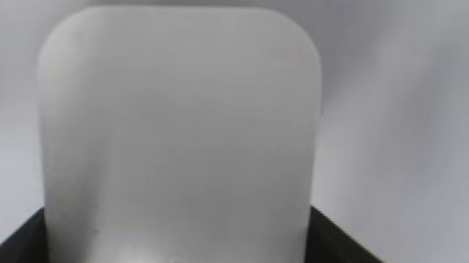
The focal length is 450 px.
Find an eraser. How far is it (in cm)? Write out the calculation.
Location: (178, 177)
Opposite edges: (45, 191), (310, 191)
Size in pixels = 310 − 45 = 265 px
Physical size ≈ 5.9 cm
Distance from the camera = focal length × physical size ÷ size in pixels = 450 × 5.9 ÷ 265 = 10.0 cm
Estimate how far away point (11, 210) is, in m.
0.183
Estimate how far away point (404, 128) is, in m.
0.174
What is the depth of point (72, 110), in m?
0.094
